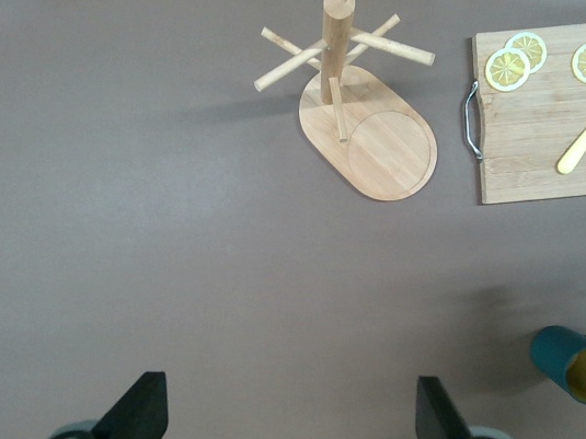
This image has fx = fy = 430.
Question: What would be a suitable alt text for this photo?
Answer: A robot gripper's view of a grey surface with a wooden peg stand, a teal cup-like object and a board with citrus slices.

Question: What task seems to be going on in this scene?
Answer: The robot may be about to pick up or arrange kitchen items, but the exact task isn't clear from the photo.

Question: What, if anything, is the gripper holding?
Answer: The gripper isn't holding anything.

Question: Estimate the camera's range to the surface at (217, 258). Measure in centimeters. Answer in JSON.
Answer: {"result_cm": 63.2}

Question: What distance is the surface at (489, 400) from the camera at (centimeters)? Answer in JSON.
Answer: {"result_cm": 61.7}

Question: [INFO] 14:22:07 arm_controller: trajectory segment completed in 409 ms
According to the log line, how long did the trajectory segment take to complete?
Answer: It took 409 ms.

